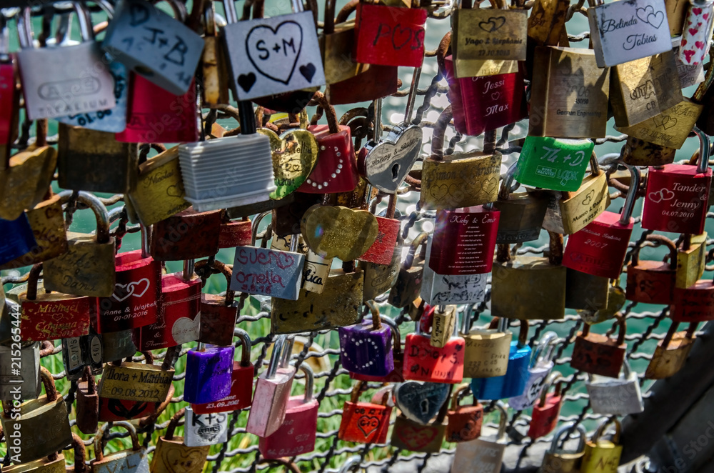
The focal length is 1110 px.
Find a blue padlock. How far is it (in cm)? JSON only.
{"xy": [511, 374], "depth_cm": 76.3}
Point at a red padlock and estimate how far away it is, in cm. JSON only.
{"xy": [604, 239], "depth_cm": 68.9}
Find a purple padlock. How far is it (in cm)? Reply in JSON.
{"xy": [367, 346], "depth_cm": 68.8}
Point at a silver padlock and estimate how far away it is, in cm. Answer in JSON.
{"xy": [615, 393], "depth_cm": 83.2}
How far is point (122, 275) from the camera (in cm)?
59.6
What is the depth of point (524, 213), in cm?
66.4
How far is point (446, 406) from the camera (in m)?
0.773
